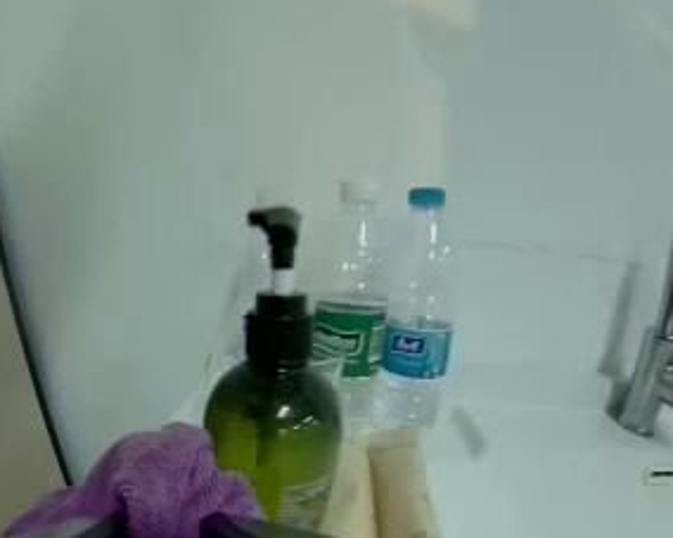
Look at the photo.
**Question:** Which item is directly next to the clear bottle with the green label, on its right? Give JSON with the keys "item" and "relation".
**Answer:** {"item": "clear bottle with a blue label", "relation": "next to"}

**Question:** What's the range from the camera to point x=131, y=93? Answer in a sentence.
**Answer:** It's 39.9 centimetres away.

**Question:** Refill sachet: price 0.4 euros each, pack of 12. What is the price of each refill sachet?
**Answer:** Each refill sachet costs 0.4 euros.

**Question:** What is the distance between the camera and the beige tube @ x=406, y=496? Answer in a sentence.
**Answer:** I'd estimate 21.5 centimetres.

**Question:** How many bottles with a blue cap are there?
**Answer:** One bottle

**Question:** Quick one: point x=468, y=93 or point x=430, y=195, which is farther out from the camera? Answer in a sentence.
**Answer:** Point x=468, y=93 is the more distant one.

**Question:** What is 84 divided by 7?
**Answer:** 84 divided by 7 is 12.

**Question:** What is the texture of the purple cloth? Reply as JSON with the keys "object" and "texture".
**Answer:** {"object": "purple cloth", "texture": "fluffy"}

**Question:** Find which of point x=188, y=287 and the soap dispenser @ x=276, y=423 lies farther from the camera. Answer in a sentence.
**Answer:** Point x=188, y=287 lies farther out.

